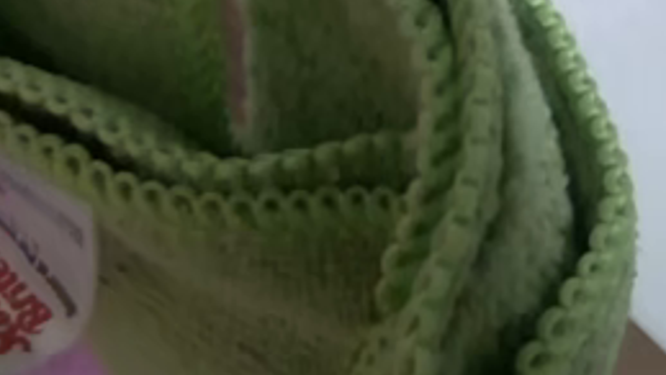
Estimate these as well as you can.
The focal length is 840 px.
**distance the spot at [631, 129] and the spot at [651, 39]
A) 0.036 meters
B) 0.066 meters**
B) 0.066 meters

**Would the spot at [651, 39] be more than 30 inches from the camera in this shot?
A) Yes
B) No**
B) No

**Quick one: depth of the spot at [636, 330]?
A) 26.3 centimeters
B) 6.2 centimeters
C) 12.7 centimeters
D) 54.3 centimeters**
D) 54.3 centimeters

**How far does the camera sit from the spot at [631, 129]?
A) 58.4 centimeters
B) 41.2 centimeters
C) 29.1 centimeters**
B) 41.2 centimeters

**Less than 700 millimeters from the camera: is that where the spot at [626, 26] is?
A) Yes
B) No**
A) Yes

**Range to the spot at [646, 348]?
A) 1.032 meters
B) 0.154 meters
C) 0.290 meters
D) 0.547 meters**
D) 0.547 meters

